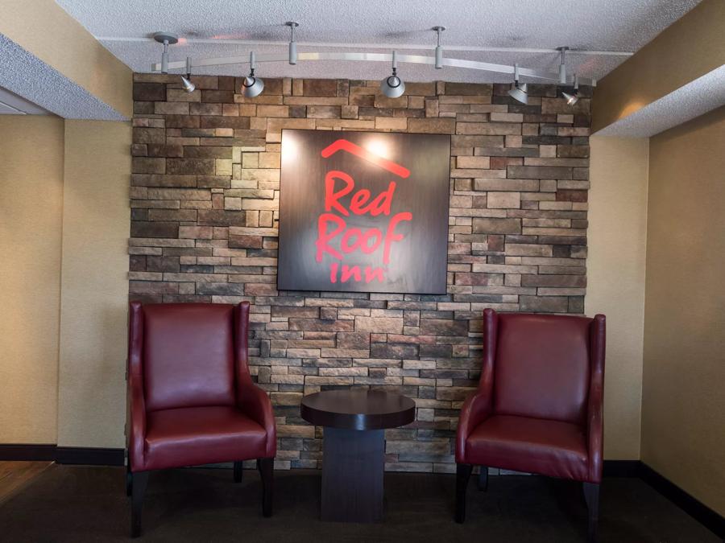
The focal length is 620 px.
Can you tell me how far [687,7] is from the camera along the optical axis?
8.96 ft

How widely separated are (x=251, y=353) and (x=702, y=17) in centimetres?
294

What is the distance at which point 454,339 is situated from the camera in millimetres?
3871

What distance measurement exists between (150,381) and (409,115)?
2.20 metres

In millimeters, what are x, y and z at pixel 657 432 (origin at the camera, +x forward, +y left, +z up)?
(3688, -1755, -958)

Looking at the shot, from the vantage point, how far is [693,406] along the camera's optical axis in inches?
131

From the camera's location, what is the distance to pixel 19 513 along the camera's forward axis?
3125 millimetres

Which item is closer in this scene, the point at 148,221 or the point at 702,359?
the point at 702,359

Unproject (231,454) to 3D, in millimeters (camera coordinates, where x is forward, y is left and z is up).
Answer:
(3037, 641, -899)

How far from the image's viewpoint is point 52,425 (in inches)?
159

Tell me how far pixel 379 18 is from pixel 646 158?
1992mm

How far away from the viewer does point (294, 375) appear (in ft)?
12.7

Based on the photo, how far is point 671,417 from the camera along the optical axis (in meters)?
3.54

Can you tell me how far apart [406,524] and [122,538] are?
1.36 m

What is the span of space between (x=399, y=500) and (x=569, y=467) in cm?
97

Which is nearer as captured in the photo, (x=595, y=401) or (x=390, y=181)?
(x=595, y=401)

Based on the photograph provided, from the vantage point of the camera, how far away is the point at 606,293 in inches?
153

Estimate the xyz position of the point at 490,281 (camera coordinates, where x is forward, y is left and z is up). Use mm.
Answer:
(3871, -802, -60)

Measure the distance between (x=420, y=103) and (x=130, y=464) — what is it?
263cm

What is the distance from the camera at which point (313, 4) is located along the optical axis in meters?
2.83

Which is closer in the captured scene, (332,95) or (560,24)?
(560,24)
